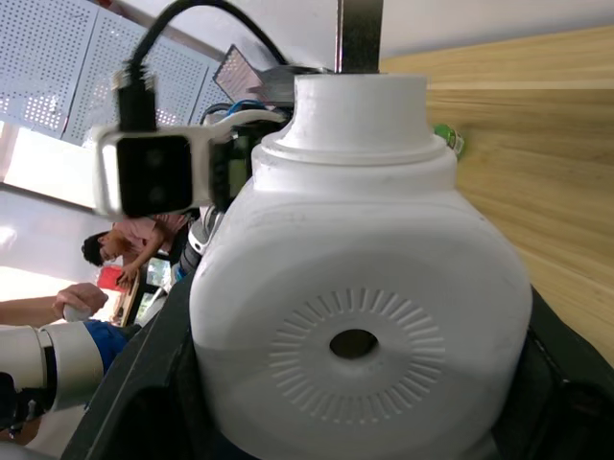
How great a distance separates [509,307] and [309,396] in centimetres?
3.8

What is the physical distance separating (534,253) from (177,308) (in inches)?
12.75

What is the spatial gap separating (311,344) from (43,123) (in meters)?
1.37

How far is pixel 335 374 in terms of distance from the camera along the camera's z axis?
0.07m

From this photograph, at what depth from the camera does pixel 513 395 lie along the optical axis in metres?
0.07

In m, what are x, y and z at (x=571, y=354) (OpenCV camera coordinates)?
(0.043, 0.020, 0.061)

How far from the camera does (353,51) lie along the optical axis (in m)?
0.07

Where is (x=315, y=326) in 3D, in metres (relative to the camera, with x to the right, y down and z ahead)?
(0.001, 0.016, 0.064)

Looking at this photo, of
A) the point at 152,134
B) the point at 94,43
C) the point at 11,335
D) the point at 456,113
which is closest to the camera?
the point at 152,134

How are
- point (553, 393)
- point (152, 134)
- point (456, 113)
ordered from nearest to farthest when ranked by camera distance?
point (553, 393), point (152, 134), point (456, 113)

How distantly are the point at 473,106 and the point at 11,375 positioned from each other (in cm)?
49.5

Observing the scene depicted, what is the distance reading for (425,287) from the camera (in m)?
0.06

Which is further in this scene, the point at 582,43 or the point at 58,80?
the point at 58,80

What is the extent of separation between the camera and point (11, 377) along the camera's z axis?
0.900 ft

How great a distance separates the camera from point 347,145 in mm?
61

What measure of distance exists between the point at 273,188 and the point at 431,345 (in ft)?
0.13

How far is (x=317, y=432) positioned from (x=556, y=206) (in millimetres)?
321

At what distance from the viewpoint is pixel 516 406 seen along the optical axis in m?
0.07

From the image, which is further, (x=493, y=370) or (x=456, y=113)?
(x=456, y=113)

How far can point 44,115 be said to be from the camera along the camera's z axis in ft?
3.64

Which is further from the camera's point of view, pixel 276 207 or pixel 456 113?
pixel 456 113

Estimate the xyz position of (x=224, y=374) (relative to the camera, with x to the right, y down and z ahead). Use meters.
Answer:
(-0.015, 0.025, 0.066)

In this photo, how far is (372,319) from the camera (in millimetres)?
64
